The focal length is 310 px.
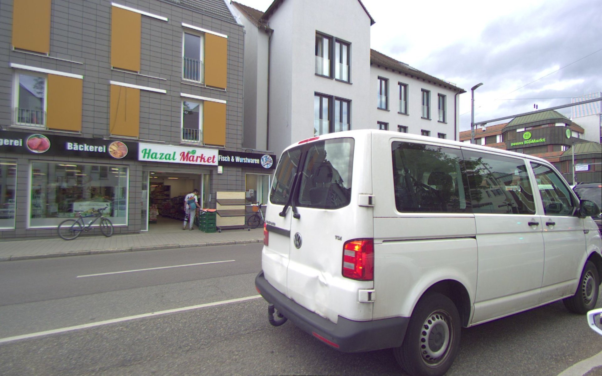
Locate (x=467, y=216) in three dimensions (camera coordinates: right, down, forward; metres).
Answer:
(1.43, 0.21, 2.69)

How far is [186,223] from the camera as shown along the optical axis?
45.8ft

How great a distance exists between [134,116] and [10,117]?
3.58 m

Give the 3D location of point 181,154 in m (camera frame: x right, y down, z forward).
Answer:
(-4.94, -1.38, 12.49)

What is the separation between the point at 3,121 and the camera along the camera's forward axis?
32.3 ft

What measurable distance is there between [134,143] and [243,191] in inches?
183

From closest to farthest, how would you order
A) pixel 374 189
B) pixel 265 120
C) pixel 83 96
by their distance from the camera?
pixel 374 189 < pixel 83 96 < pixel 265 120

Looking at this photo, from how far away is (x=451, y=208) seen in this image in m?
2.60

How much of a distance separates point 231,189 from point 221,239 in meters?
3.72

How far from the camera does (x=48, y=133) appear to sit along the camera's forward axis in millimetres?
10425

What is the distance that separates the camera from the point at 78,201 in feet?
38.8

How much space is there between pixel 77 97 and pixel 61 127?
1.16 m

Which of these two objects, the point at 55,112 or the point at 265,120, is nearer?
the point at 55,112

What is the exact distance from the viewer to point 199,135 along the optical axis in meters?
13.1

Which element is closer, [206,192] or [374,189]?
[374,189]

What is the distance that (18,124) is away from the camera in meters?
10.0

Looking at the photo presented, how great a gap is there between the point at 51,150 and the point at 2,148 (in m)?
1.23

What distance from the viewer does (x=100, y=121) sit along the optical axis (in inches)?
440

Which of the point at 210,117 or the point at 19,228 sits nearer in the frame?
the point at 19,228

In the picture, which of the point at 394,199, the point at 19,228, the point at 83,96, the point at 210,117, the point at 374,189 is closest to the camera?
the point at 374,189

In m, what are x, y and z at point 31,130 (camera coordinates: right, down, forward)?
(-8.92, -1.89, 10.15)

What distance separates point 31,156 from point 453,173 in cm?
1293

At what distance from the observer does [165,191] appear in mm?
22087
